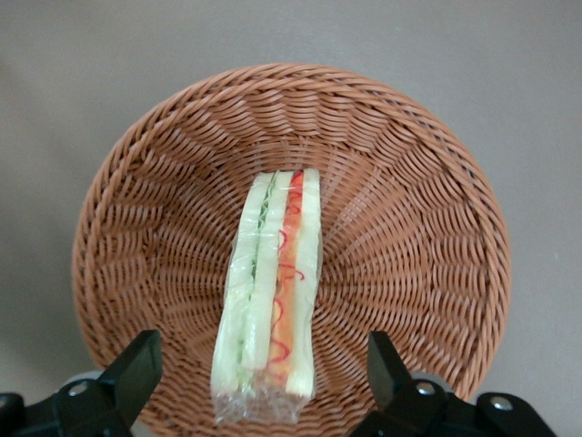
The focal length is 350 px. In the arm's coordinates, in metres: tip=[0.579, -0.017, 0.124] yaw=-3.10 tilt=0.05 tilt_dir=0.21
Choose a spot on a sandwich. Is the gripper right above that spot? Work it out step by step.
Sandwich: pixel (271, 293)
Spot straight below the gripper: (270, 324)
Offset right in the picture: about -0.001 m
Offset up in the picture: about 0.010 m
Picture right, in the arm's axes = (cos(yaw), sin(yaw)) = (cos(-3.10), sin(-3.10)) = (-0.999, -0.042)
Picture up, in the arm's axes = (-sin(yaw), cos(yaw)) = (0.042, -0.999)
Move = offset right * picture right + offset up * picture up = -0.001 * (-0.999, -0.042) + 0.010 * (0.042, -0.999) = (0.001, -0.010) m
Goal = tip + move = (0.579, -0.017) + (0.001, -0.010) = (0.580, -0.027) m
Length of the move = sqrt(0.001^2 + (-0.010)^2) = 0.010 m
Lined up (within 0.02 m)? 0.010 < 0.02, so yes
